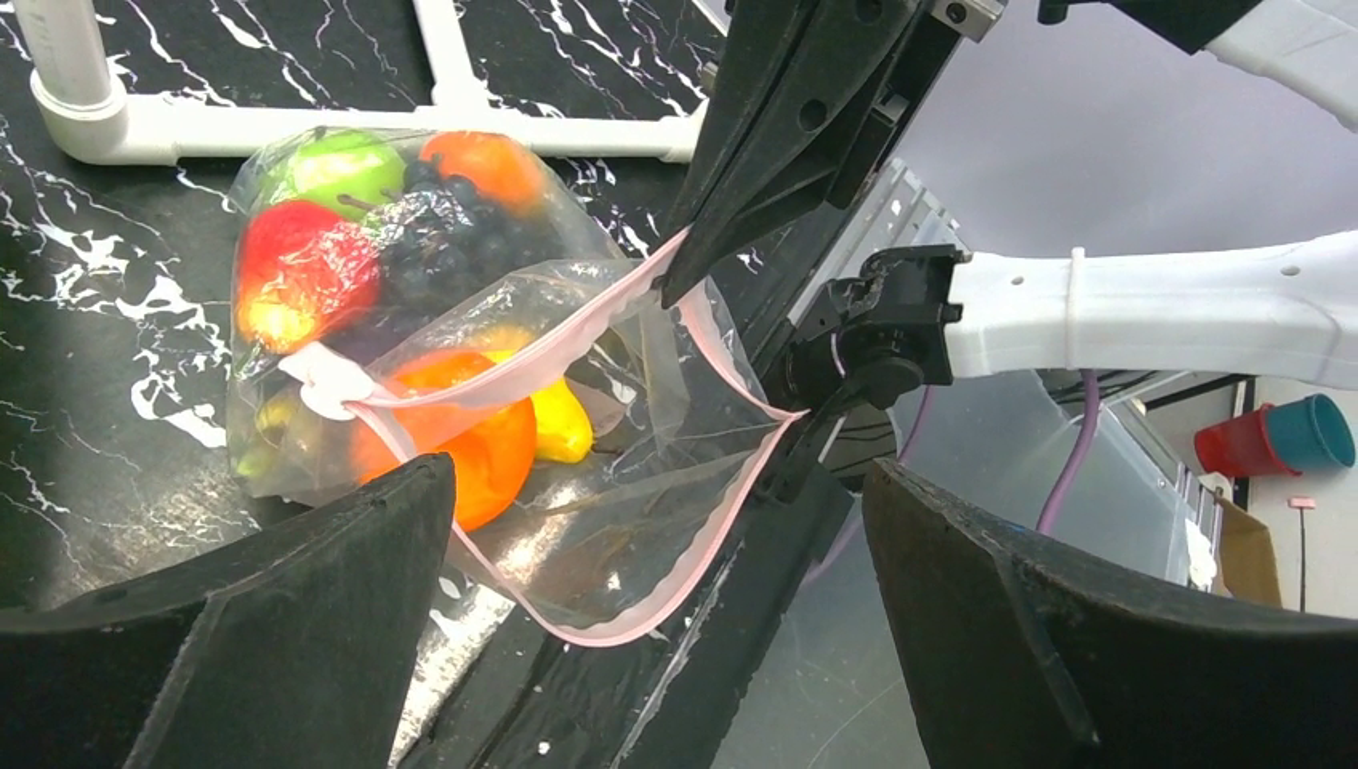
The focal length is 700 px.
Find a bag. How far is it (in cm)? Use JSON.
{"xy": [455, 327], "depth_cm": 29.0}
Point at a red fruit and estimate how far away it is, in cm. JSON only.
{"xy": [308, 252], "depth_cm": 29.1}
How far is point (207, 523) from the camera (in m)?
0.33
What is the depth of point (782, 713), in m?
0.45
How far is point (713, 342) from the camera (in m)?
0.28
